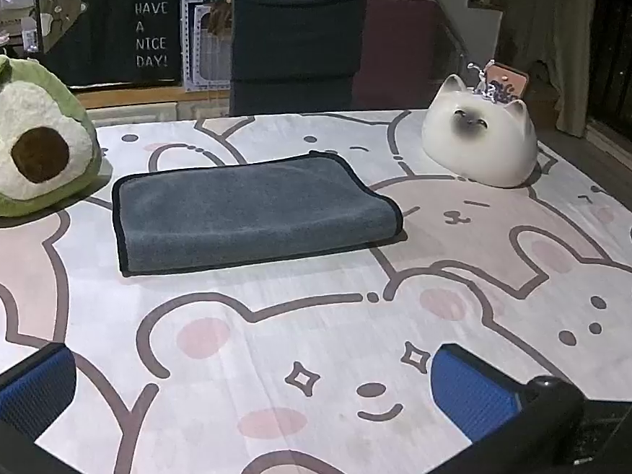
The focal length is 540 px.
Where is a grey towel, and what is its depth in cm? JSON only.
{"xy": [255, 213], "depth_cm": 58.8}
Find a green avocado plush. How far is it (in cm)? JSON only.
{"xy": [12, 146], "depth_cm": 54.7}
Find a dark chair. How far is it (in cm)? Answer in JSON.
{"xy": [297, 50], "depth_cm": 142.0}
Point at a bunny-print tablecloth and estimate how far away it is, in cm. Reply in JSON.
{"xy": [255, 345], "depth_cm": 44.6}
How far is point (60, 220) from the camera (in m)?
0.584
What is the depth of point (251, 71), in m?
1.413
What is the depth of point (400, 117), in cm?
87.7
